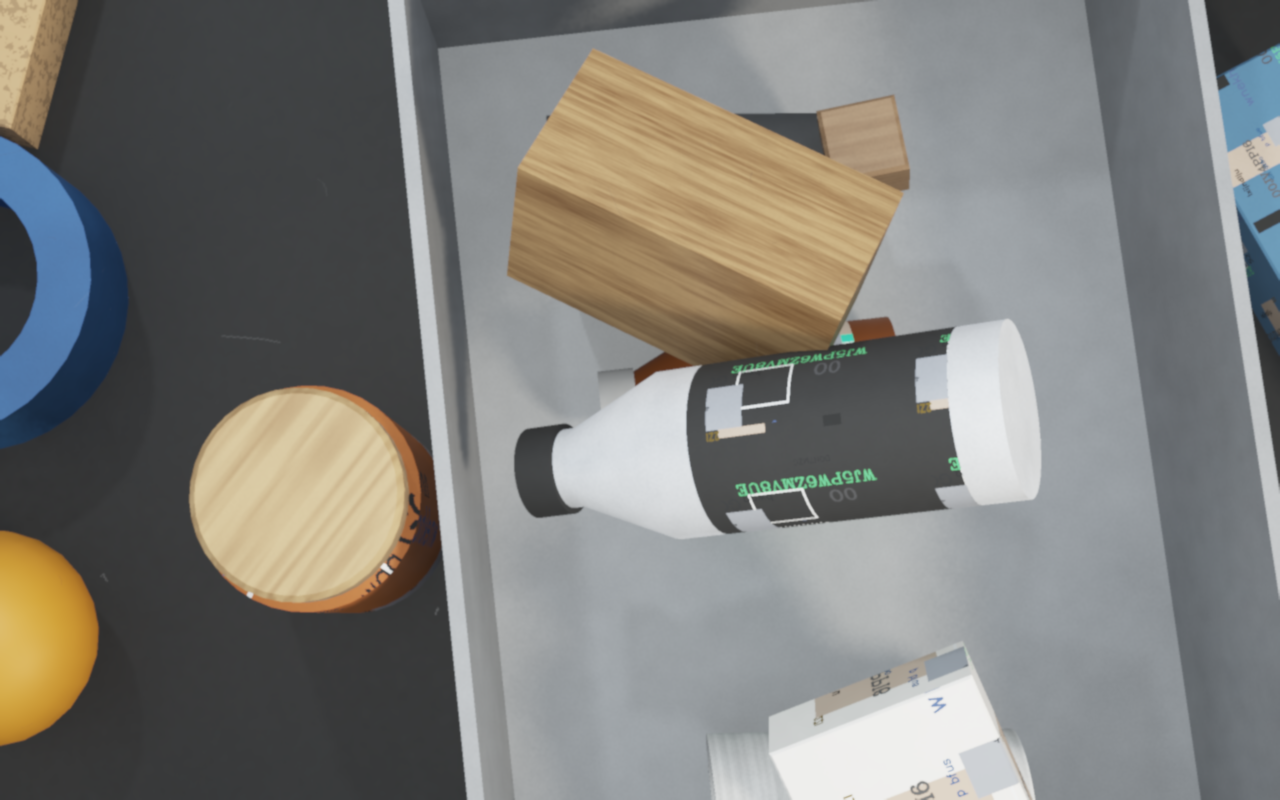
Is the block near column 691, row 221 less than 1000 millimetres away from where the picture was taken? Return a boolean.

true

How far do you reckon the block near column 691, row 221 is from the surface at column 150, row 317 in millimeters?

Taking depth into account, the block near column 691, row 221 and the surface at column 150, row 317 are 250 millimetres apart.

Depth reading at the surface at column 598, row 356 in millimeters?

The depth of the surface at column 598, row 356 is 696 millimetres.

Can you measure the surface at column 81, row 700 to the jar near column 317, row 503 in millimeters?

The actual distance between the surface at column 81, row 700 and the jar near column 317, row 503 is close to 177 millimetres.

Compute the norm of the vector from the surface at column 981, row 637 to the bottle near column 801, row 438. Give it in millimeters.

Measured in 3D, the distance from the surface at column 981, row 637 to the bottle near column 801, row 438 is 174 millimetres.

